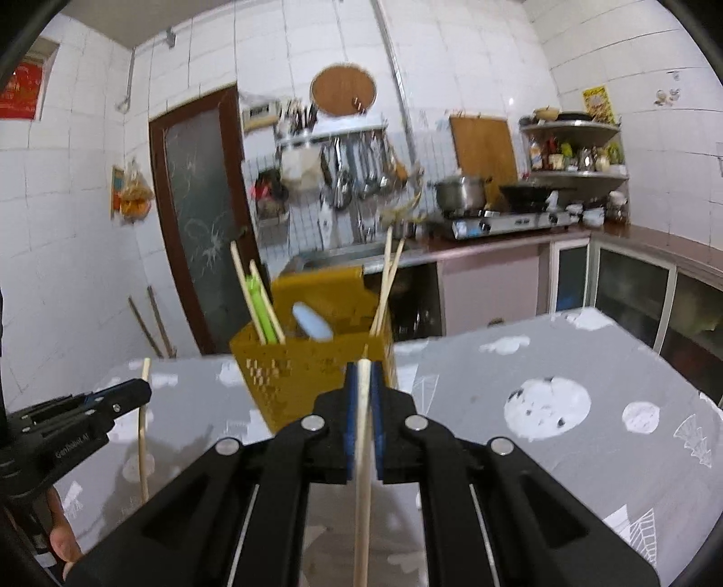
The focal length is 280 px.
Out of point 387,396 and point 214,237, which is closer in? point 387,396
From this vantage point, how far off is point 137,175 in cm? Number only. 114.0
Need depth of point 434,381 from the camera. In cm, please. Number only. 33.3
